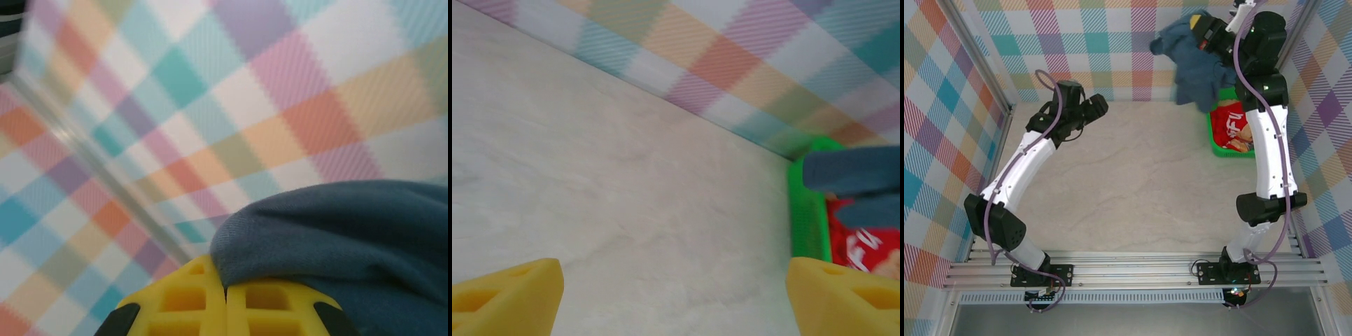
### Determine whether pixel (302,174) is located at a distance greater than 1m from the camera.
no

### Q: distance between the blue t-shirt at (350,238) and pixel (145,280), in m?
0.884m

### Would pixel (145,280) be farther from the viewpoint than the blue t-shirt at (350,238)?
yes

